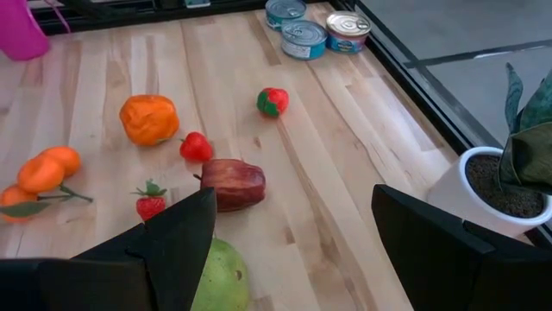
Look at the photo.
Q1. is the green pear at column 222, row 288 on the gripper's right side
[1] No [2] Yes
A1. [1] No

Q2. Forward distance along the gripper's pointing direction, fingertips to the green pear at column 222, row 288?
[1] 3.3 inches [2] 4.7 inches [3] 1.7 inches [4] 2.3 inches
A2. [1] 3.3 inches

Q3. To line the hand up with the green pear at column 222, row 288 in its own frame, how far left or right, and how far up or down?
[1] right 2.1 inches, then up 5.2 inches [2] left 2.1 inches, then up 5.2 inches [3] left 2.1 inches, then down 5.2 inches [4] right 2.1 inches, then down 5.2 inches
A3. [3] left 2.1 inches, then down 5.2 inches

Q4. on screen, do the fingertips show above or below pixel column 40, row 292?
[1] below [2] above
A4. [2] above

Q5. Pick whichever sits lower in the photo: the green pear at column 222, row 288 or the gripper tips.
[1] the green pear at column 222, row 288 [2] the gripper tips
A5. [1] the green pear at column 222, row 288

